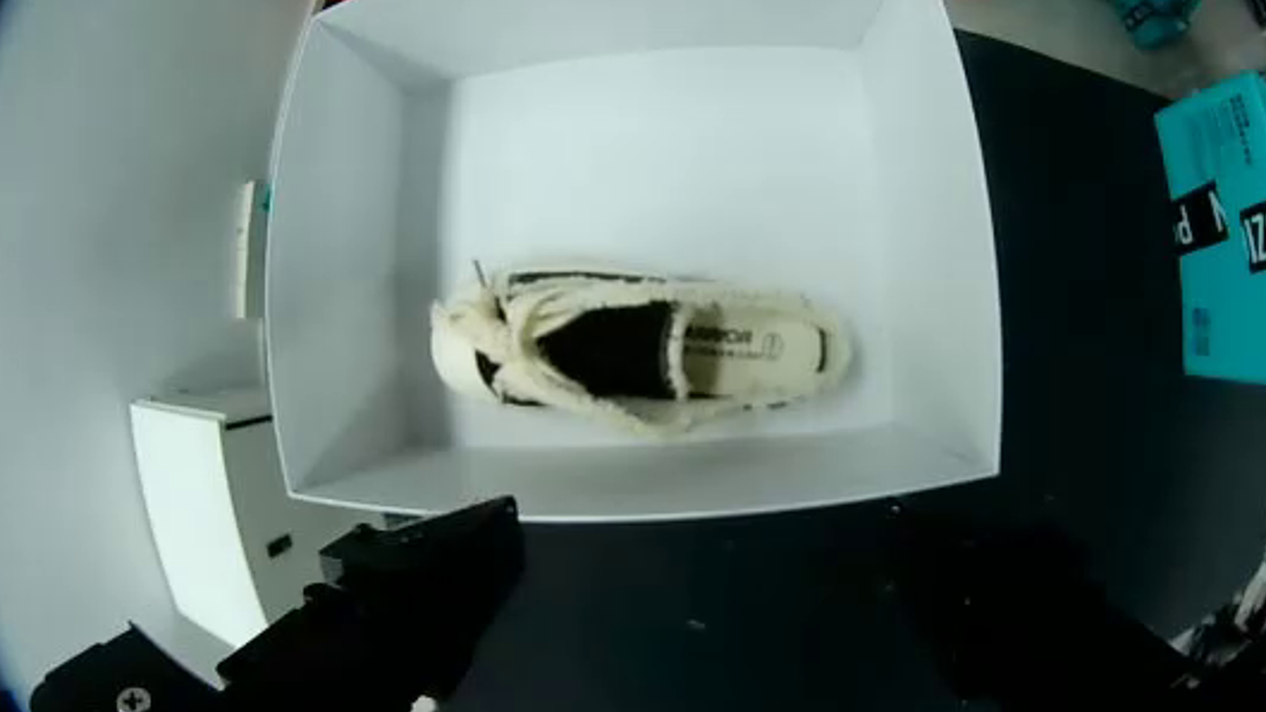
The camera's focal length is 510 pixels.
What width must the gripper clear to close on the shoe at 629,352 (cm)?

approx. 8.3 cm

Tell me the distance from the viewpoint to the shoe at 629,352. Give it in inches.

approx. 11.0 in

